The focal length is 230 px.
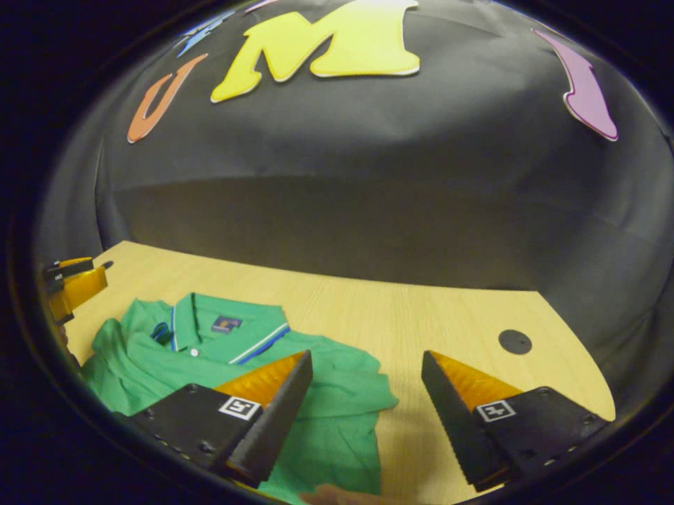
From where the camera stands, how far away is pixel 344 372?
0.188 metres

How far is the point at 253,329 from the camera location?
0.789 feet

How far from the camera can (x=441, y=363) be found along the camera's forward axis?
11.1 cm

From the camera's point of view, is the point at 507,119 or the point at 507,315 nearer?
the point at 507,119

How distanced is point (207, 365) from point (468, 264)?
1.246ft

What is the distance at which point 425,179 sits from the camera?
24.8cm

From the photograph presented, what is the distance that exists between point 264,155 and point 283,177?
1.89 inches

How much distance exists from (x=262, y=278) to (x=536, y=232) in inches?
17.49

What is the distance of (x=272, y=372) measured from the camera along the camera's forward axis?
0.364ft

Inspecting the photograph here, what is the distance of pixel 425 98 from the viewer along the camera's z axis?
0.637ft

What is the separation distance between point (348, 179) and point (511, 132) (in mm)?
229

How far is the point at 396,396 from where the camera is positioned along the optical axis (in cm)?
16.4

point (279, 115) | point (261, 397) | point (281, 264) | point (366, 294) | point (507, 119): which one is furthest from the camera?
point (281, 264)

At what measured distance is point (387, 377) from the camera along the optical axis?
18.6 centimetres

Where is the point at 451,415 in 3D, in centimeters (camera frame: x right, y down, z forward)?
(5.0, 8.9, 7.0)

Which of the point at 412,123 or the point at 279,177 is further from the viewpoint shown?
the point at 279,177

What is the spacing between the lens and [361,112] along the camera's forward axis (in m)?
0.222

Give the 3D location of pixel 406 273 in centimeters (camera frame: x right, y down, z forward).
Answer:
(10.6, 3.6, 33.4)

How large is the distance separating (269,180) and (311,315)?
21.3 cm

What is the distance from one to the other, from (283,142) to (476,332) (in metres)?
0.378

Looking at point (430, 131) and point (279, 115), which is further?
point (279, 115)

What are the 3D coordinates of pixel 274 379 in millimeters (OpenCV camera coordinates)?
(-37, 78, 102)

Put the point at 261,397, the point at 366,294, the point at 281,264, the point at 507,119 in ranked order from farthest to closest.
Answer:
the point at 281,264 → the point at 366,294 → the point at 507,119 → the point at 261,397
